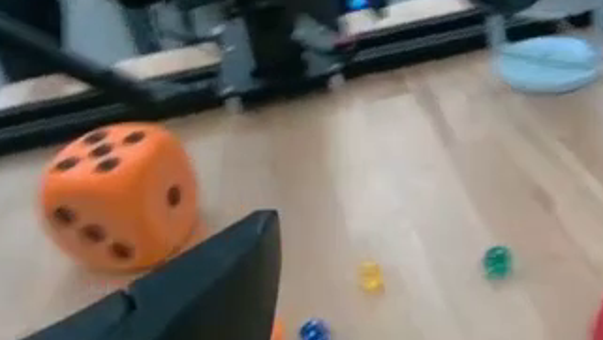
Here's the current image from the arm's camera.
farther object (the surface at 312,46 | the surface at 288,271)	surface at 312,46
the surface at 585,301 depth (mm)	343
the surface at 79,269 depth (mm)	482
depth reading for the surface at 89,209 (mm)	432
